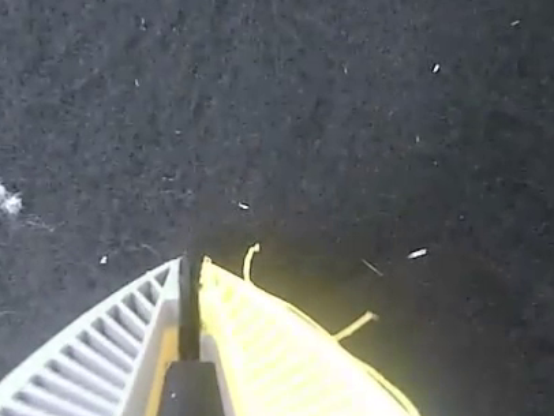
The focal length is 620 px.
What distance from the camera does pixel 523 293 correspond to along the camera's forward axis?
0.136 meters

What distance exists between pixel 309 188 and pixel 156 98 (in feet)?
0.128

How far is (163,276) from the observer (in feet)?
0.388

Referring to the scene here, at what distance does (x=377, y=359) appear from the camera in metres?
0.134

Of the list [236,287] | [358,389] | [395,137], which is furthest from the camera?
[395,137]

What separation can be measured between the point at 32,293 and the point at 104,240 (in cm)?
1.9

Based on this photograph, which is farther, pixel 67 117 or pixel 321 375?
pixel 67 117

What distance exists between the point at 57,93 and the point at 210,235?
0.046 m

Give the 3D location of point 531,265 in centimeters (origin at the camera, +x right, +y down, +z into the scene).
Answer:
(5.4, 1.2, 13.6)

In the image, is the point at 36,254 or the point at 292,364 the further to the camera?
the point at 36,254

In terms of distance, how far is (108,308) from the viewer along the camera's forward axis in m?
0.107

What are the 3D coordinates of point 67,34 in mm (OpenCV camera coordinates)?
(-46, -38, 135)

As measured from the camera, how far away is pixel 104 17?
13.5 centimetres

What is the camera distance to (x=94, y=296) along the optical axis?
13.3 cm

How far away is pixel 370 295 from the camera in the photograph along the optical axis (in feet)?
0.443

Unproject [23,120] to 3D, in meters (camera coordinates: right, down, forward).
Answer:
(-0.056, -0.019, 0.134)

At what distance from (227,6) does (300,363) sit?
0.080 metres

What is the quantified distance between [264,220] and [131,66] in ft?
0.147

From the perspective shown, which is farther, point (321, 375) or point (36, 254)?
point (36, 254)

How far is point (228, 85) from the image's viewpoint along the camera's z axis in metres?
0.135

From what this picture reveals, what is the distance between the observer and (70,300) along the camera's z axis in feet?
0.435

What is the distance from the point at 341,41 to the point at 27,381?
0.304 ft

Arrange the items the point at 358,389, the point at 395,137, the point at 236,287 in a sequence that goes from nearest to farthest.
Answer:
the point at 358,389 → the point at 236,287 → the point at 395,137
